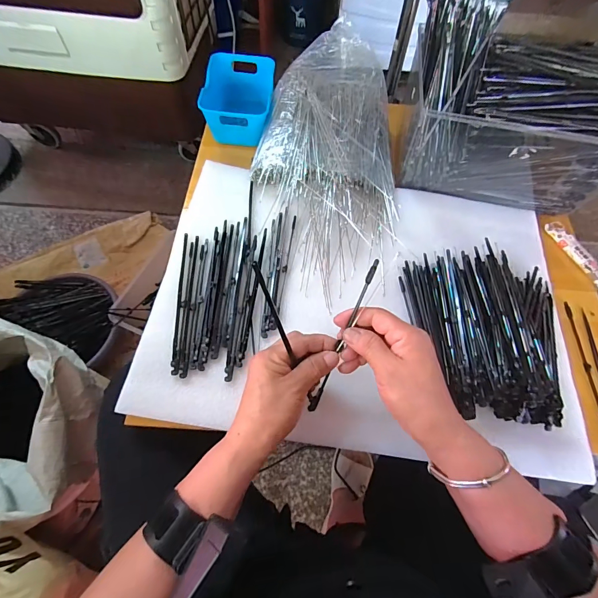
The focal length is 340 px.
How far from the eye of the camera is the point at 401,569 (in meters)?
0.393

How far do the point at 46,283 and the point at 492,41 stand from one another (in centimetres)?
101.9

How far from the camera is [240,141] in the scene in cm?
53.3

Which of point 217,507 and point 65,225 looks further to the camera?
point 65,225

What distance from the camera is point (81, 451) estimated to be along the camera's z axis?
1.576ft

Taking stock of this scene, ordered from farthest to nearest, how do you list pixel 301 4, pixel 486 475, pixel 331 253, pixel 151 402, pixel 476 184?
1. pixel 301 4
2. pixel 476 184
3. pixel 331 253
4. pixel 151 402
5. pixel 486 475

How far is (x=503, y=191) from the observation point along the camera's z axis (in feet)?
1.653

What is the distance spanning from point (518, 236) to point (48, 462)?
0.688 meters

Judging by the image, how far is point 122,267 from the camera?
1001 millimetres

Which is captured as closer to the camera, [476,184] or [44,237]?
[476,184]

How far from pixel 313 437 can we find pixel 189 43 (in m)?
1.033

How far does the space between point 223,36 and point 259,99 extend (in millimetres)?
760

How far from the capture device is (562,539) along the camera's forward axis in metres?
0.251

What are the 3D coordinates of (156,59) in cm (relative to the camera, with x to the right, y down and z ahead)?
(-35.3, -59.3, 84.1)

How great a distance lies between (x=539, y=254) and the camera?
0.484 metres

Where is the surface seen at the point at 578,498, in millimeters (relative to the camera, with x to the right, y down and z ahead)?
(460, 327, 557)

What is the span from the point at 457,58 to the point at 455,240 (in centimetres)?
22.4

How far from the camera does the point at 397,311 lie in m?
0.430

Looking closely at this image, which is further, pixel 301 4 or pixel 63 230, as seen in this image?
pixel 301 4

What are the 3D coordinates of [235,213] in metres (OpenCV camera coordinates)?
(-0.090, -0.121, 0.479)

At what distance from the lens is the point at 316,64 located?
1.763ft

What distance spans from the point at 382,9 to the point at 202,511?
154.5 centimetres

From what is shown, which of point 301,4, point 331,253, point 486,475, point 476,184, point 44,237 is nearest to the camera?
point 486,475
